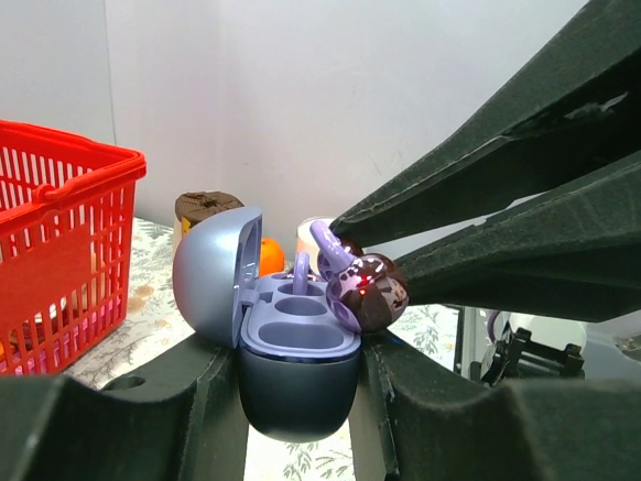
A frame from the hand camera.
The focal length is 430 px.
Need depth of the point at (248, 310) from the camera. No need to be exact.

The distance from the camera to the point at (248, 310) is 4 inches.

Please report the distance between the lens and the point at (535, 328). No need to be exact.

The point at (535, 328) lies at roughly 17 inches from the camera.

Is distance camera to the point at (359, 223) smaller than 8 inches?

Yes

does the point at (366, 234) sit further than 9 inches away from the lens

No

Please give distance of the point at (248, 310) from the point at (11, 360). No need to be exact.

In the real scene, the point at (248, 310) and the point at (11, 360) are separated by 17 inches, point to point.

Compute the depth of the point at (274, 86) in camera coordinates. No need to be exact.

Measured from the camera, the point at (274, 86) is 29 inches away.

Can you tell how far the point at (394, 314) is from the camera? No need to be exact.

The estimated depth of the point at (394, 314) from the camera is 4 inches.

